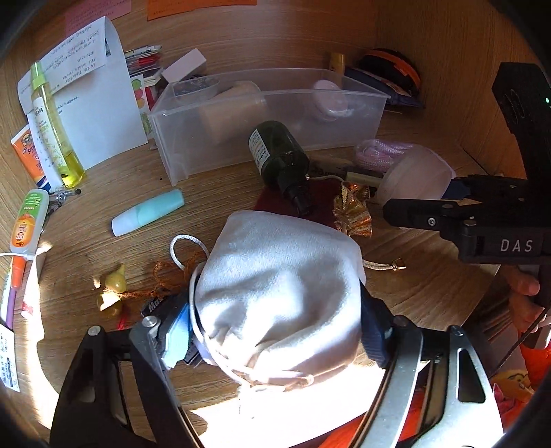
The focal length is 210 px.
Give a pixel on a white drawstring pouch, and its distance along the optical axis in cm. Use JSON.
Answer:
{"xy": [279, 293], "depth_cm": 8.7}

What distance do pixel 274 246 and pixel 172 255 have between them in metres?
0.080

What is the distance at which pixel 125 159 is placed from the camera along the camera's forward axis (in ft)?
0.783

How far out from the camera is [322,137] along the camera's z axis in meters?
0.218

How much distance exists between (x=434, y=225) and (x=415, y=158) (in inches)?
2.01

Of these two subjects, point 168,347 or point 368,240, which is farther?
point 368,240

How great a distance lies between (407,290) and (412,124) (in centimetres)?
36.5

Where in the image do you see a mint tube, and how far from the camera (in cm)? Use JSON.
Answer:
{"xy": [148, 214], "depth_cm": 15.4}

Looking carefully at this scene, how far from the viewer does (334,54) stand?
0.338m

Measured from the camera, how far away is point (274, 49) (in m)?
0.330

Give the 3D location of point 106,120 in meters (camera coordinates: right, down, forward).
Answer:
(-0.244, -0.148, 0.206)

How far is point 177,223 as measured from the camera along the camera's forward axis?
0.161m

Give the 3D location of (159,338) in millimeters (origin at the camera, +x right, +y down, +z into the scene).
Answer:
(-44, 43, 63)

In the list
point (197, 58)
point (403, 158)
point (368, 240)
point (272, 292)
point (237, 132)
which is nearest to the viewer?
point (272, 292)

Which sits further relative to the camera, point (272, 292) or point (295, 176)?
point (295, 176)

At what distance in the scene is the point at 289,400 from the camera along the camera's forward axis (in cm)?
8.2

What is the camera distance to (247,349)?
7.5 centimetres

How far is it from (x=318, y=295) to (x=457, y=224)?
0.085 metres

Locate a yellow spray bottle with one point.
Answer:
(55, 127)

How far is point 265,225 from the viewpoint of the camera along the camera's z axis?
0.112 metres
